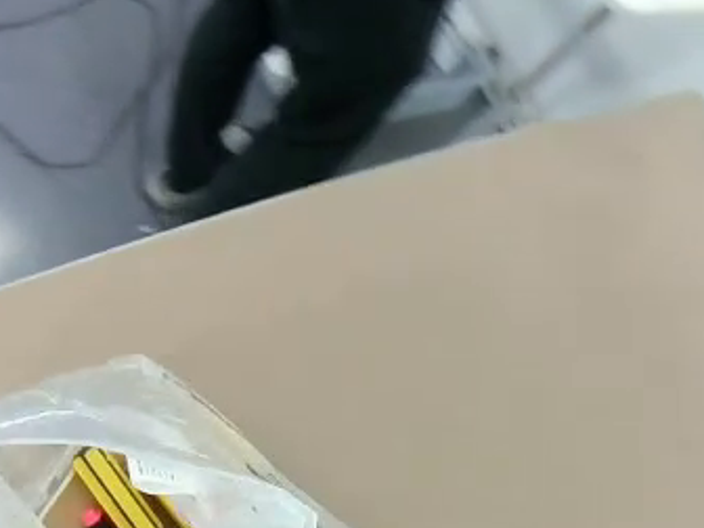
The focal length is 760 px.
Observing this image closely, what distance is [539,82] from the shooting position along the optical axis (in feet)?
4.377

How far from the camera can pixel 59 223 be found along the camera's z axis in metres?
1.337

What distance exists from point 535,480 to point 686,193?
0.389 m

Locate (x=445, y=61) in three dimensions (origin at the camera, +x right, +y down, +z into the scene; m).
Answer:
(0.229, -0.494, 1.805)

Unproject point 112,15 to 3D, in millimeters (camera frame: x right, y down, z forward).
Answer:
(-513, -559, 1561)

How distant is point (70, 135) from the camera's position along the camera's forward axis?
4.636 feet

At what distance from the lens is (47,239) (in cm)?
131.5

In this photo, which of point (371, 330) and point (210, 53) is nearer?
point (371, 330)

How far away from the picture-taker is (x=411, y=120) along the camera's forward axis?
175.2 cm

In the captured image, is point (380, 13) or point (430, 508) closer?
point (430, 508)

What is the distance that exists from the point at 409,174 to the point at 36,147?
1.025 metres

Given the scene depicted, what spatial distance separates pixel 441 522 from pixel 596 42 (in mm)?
1365

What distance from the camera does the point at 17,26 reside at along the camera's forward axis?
4.775 feet

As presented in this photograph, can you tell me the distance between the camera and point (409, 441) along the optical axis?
1.659 ft

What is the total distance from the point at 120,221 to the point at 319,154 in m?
0.517

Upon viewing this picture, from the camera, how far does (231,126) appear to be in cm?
130.1

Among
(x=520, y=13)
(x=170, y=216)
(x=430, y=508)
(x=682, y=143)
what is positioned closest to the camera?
(x=430, y=508)

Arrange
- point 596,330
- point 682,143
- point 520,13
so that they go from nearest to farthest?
1. point 596,330
2. point 682,143
3. point 520,13

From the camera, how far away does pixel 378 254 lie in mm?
553

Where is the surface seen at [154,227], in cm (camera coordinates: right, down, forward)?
(-37.4, -7.5, 141.3)

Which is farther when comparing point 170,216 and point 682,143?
point 170,216

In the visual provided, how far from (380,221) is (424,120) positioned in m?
1.249

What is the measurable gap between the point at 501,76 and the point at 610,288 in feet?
4.337
